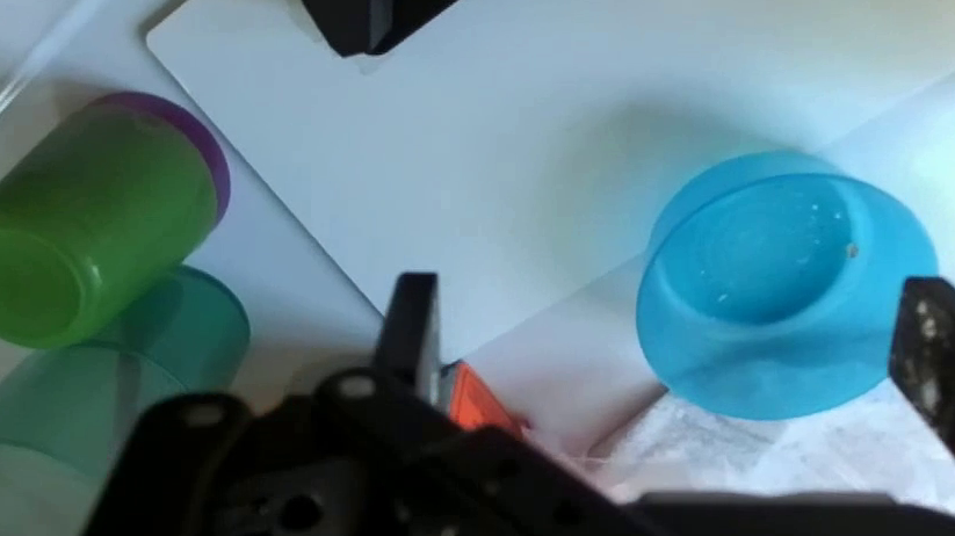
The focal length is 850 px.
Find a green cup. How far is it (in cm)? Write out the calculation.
Position in the image: (107, 204)
Edge pixels: (26, 156), (149, 287)
Size in pixels = √((149 - 26)² + (287 - 156)²) = 180 px
Real size ≈ 6.6 cm
Distance = focal length · real size / size in pixels = 850 · 6.6 / 180 = 31.2 cm
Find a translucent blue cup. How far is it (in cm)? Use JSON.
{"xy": [788, 251], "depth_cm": 38.0}
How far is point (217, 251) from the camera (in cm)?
40.3
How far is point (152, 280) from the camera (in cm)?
34.0
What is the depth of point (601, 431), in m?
0.431
